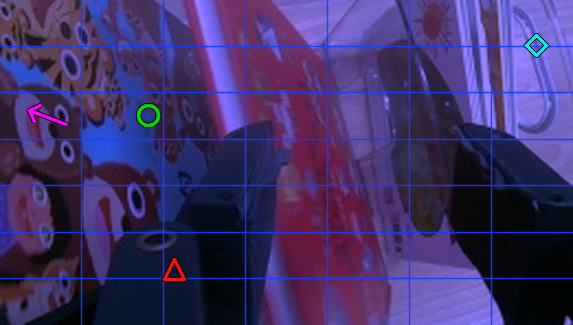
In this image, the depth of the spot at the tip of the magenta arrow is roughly 11.7 centimetres.
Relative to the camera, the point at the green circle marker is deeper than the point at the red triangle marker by 11.9 centimetres.
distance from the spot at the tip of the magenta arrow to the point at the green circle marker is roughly 6.9 centimetres
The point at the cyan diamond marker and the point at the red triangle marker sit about 27.2 centimetres from each other.
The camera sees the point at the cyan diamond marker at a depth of 26.9 centimetres.
